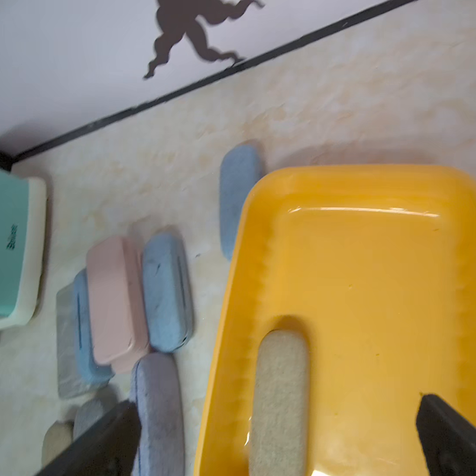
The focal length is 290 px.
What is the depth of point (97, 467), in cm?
7.4
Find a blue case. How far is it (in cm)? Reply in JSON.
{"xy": [97, 374], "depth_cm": 39.8}
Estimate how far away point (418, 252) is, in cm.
33.1
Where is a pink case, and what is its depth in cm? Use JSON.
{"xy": [114, 273], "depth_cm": 41.6}
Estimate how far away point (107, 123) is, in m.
0.618
